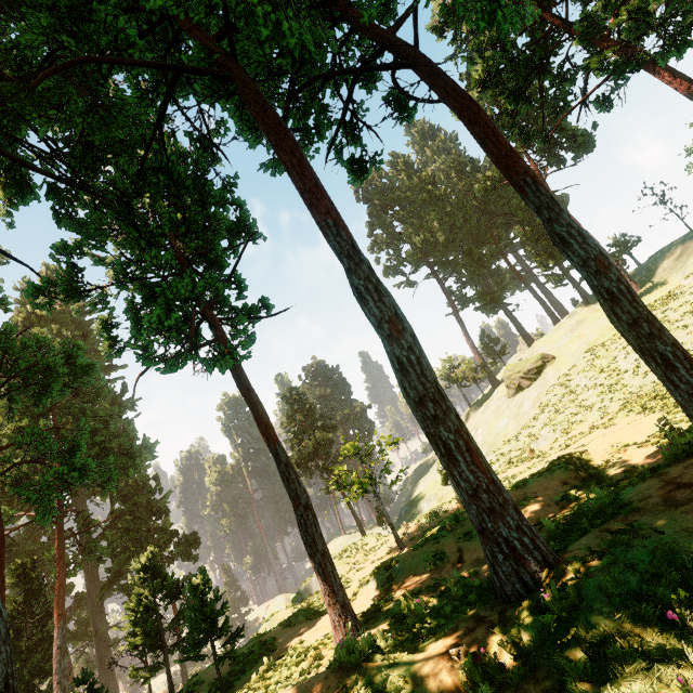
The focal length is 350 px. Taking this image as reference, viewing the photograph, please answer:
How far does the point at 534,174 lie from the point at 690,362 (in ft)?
14.7

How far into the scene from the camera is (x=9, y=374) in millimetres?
17969

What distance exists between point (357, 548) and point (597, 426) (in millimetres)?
22425

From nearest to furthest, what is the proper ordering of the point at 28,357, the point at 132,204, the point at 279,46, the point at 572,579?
the point at 572,579 → the point at 279,46 → the point at 132,204 → the point at 28,357

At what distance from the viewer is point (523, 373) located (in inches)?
1532

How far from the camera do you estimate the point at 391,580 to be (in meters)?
12.2

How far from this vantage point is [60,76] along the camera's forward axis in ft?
35.3

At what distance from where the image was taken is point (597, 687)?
3.64 metres

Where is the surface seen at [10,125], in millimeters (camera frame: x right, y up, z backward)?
(-9908, 6525, -10211)

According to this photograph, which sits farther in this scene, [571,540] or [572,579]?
[571,540]

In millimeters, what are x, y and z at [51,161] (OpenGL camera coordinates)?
(-10545, 6598, -12383)

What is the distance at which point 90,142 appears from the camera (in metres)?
10.6

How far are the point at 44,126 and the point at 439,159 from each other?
8426 cm

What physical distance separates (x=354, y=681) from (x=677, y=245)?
50.8 meters

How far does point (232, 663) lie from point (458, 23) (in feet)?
119

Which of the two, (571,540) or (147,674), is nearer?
(571,540)

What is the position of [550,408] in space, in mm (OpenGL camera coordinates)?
(18417, -5618, -31266)

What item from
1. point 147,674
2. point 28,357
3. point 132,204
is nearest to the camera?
point 132,204

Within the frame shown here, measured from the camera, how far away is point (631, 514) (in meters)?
5.98

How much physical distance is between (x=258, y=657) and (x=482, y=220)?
64.7m

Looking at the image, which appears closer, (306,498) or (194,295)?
(194,295)

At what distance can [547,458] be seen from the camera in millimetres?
18969

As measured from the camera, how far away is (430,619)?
6.71 metres
